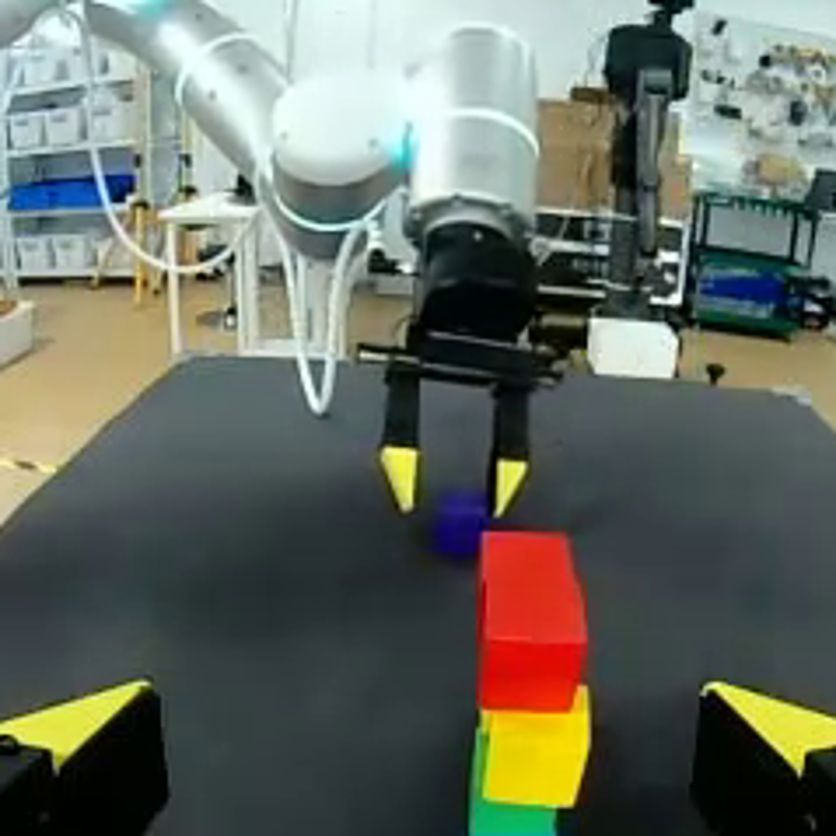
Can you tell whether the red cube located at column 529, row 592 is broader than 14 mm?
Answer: Yes.
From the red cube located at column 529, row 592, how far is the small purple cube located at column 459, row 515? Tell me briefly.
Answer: Best guess: 224 mm.
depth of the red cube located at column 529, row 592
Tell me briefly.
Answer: About 228 mm from the camera.
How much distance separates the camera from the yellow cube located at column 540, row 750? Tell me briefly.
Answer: Estimated at 208 mm.
